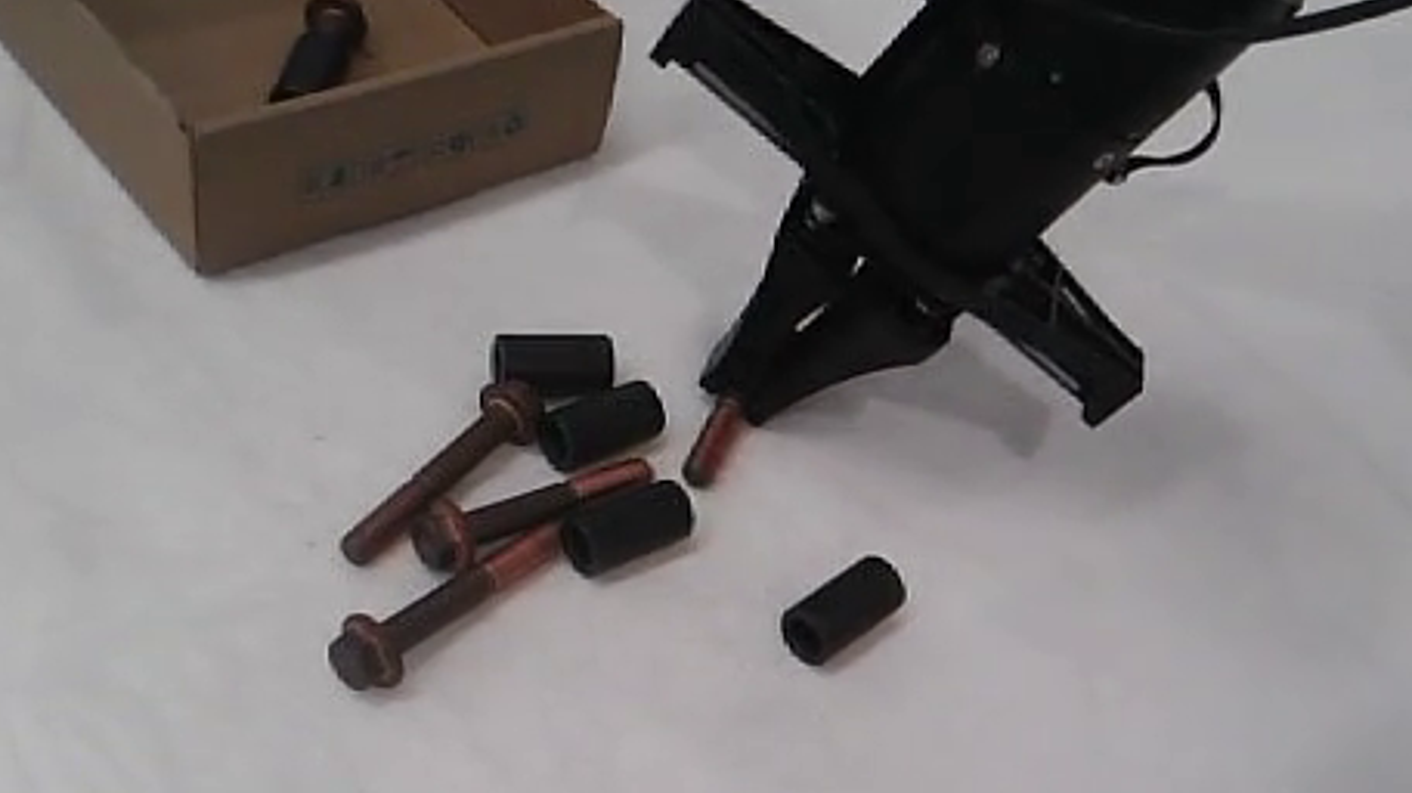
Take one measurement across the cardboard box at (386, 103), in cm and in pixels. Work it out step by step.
Real size ~ 16.1 cm
Endpoints: (57, 103), (611, 103)
Size in the image = 611 - 57 = 554 px
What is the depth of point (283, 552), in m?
0.384
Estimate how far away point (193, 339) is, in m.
0.417
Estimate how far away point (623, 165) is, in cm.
50.3
